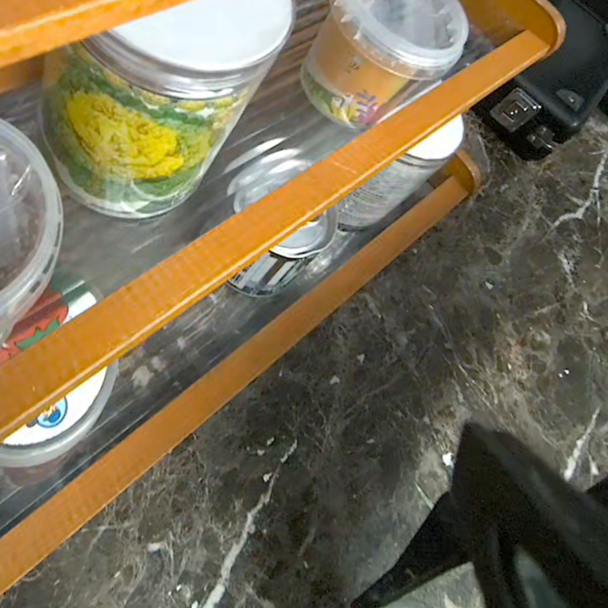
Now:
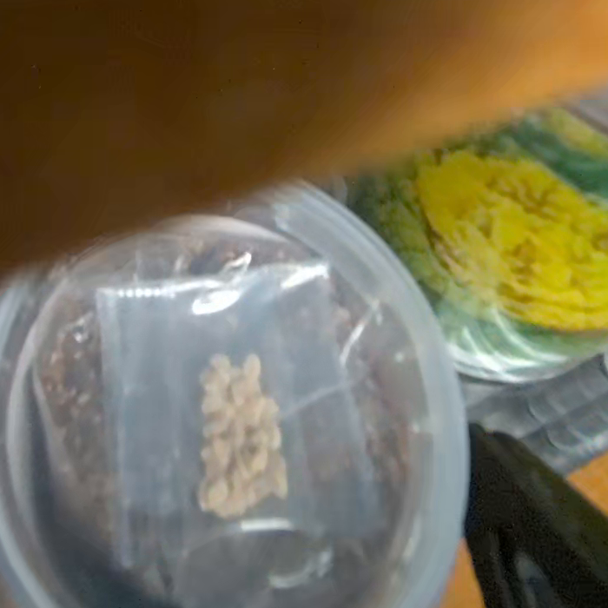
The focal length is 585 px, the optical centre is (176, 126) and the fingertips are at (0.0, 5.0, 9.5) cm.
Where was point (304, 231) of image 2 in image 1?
out of view
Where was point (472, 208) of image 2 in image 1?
[90, 120]
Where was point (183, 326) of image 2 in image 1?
out of view
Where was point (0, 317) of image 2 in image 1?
out of view
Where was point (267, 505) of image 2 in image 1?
out of view
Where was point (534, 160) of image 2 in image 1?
[104, 93]
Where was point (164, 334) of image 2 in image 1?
out of view
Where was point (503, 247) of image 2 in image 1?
[107, 139]
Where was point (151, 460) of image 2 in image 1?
out of view
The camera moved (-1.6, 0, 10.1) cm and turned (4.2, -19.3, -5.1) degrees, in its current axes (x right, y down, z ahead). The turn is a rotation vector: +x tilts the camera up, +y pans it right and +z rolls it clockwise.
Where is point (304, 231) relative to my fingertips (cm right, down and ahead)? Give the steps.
Match in image 1: out of view, so can't triangulate
Estimated depth ≈ 9.3 cm
Right of the camera = (x - centre x) * depth / focal length = (304 - 176) * 9.3 / 585 = 2.0 cm
Down from the camera = (y - centre y) * depth / focal length = (231 - 126) * 9.3 / 585 = 1.7 cm
From the fingertips = (right, down, depth) - fingertips = (2.0, 1.7, 9.3) - (0.0, 5.0, 9.5) = (2.0, -3.3, -0.2) cm
Would closing now pinch that exact spot? no
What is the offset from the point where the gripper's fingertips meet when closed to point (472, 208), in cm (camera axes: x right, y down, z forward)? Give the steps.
Match in image 1: (90, 120)
Lens distortion: small
Corrected for the turn = (90, 120) rotated by (-4.2, 19.3, 5.1) degrees = (288, 165)
Shift in x = 288 - 472 = -184 px
Pixels from centre = 288 - 176 = 112 px
Depth = (focal length * move right - pixels from centre * move ahead) / shift = (585 * (-1.6) - 112 * 10.1) / (-184) = (-936 - 1131.2) / (-184) = -2067.2 / (-184) = 11.2 cm
Right of the camera = (x - centre x) * depth / focal length = (472 - 176) * 11.2 / 585 = 5.7 cm
Down from the camera = (y - centre y) * depth / focal length = (208 - 126) * 11.2 / 585 = 1.6 cm
From the fingertips = (right, down, depth) - fingertips = (5.7, 1.6, 11.2) - (0.0, 5.0, 9.5) = (5.7, -3.4, 1.7) cm
Would closing now pinch that exact spot? no
